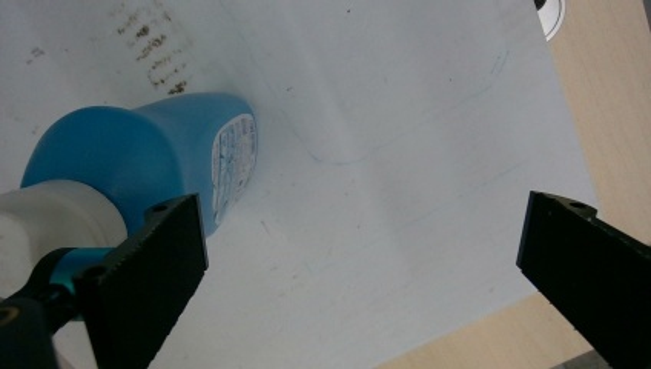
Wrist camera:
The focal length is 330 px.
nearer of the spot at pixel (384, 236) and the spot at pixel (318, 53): spot at pixel (318, 53)
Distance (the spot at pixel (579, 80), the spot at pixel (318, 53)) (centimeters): 20.8
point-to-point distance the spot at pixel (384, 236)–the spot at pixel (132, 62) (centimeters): 24.3
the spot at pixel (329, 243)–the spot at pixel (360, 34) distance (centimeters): 17.1
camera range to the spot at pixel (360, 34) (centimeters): 24.8
